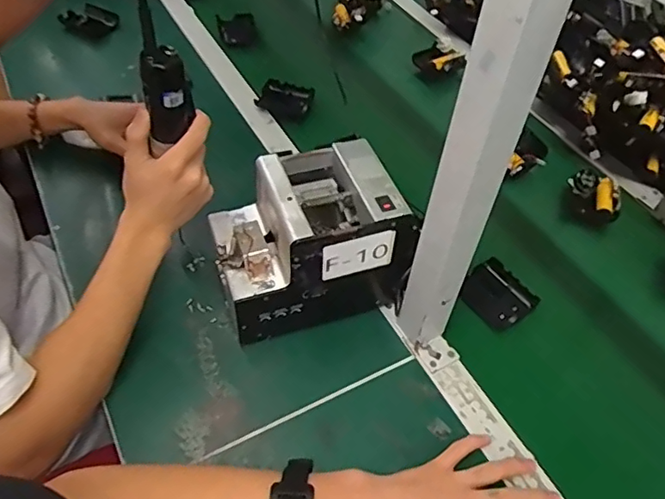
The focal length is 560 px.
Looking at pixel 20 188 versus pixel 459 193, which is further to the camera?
pixel 20 188

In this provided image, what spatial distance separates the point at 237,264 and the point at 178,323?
4.14 inches

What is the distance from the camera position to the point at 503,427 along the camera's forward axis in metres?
0.549

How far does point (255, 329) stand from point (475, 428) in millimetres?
241

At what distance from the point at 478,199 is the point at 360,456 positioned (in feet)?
0.852

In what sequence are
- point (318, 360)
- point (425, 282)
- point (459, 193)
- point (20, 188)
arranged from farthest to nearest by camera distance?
1. point (20, 188)
2. point (318, 360)
3. point (425, 282)
4. point (459, 193)

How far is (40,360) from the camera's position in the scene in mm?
500

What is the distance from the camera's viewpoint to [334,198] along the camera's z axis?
1.867 ft

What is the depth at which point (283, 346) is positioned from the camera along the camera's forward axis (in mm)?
597

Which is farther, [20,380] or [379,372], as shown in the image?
[379,372]

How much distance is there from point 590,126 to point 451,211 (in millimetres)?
480

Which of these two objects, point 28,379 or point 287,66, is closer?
point 28,379

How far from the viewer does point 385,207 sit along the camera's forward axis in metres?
0.535

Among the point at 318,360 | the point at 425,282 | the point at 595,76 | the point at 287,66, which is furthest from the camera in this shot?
the point at 287,66

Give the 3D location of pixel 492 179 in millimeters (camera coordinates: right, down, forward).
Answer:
(126, -55, 432)

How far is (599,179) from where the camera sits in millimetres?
759

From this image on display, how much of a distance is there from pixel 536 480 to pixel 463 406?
0.094 metres

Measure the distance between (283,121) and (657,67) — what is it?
1.809 feet

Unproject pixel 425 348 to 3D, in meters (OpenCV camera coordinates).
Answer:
(0.101, 0.108, 0.599)

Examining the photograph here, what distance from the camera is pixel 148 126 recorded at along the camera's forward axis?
545 millimetres

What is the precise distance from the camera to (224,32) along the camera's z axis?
0.974 m

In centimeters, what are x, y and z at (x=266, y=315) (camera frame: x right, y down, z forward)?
(-6.6, 6.6, 56.2)

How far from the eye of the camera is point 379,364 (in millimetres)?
586
